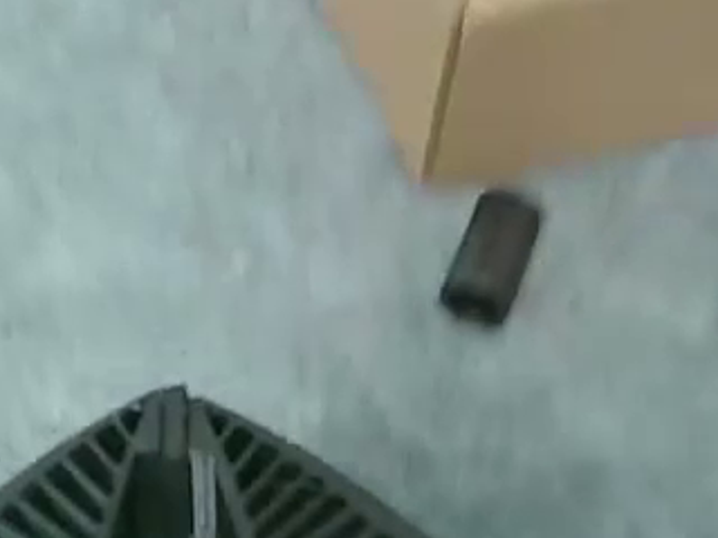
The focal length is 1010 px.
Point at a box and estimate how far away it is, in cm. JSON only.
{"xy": [656, 48], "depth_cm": 26.2}
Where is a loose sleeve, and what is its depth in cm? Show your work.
Pixel: (492, 252)
Edge pixels: (466, 319), (520, 193)
Size in the image = sqrt((520 - 466)**2 + (319 - 193)**2) = 137 px
Physical size ~ 3.7 cm
Depth = focal length * physical size / size in the image = 1010 * 3.7 / 137 = 27.3 cm
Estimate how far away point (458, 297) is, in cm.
25.6
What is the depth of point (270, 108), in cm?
30.7
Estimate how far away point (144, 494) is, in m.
0.113
